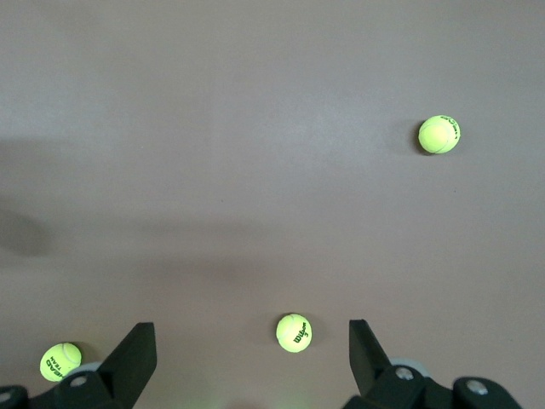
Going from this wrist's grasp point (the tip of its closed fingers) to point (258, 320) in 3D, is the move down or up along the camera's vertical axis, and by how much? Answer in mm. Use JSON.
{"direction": "down", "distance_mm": 174}

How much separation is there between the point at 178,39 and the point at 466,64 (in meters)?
0.54

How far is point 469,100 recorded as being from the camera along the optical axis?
0.61m

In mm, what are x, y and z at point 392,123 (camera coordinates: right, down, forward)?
(223, -154, 619)

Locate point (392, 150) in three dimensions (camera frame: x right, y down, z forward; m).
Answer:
(0.225, -0.105, 0.625)

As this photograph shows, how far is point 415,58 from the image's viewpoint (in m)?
0.60

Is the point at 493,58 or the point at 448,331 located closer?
the point at 493,58

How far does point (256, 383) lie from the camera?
685mm

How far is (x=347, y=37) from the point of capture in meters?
0.60

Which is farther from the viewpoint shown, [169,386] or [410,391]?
[169,386]

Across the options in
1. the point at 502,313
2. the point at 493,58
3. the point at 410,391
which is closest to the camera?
the point at 410,391

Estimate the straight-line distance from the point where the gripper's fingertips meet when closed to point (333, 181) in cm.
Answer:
49.7

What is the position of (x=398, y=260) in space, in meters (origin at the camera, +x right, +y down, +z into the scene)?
(0.244, 0.108, 0.650)

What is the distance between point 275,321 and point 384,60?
0.55m

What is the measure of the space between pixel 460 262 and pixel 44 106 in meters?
0.86

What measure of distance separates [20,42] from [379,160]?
709 mm

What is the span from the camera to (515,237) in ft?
2.10

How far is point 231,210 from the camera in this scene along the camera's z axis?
64.2 cm

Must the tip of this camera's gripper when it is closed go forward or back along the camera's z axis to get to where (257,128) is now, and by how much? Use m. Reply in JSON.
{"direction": "forward", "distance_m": 0.459}

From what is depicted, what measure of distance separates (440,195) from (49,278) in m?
0.80

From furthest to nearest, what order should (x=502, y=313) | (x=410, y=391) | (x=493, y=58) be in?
1. (x=502, y=313)
2. (x=493, y=58)
3. (x=410, y=391)

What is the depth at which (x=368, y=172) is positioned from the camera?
63.0cm

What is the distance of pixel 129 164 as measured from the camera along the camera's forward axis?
63.4cm

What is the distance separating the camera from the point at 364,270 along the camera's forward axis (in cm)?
65.3

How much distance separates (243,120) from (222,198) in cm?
15.3

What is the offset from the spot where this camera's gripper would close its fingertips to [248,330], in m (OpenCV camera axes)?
(-0.043, 0.194, 0.507)

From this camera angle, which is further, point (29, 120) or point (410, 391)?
point (29, 120)
